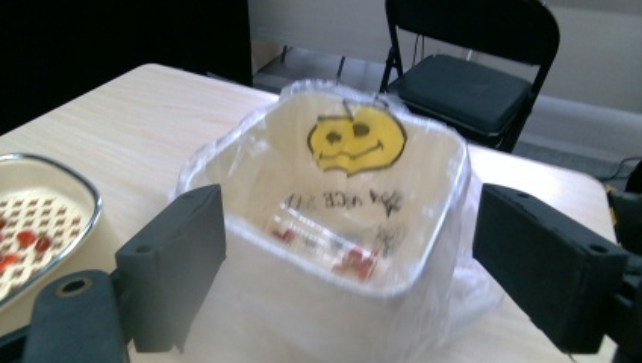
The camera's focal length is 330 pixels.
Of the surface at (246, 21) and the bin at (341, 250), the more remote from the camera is the surface at (246, 21).
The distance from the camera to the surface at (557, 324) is 7.0 centimetres.
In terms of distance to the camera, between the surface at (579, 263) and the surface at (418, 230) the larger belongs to the surface at (418, 230).
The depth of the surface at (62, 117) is 52.9 centimetres.
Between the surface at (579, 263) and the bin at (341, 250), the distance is 27.3 centimetres.
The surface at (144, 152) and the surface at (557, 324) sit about 50.5 centimetres from each other.
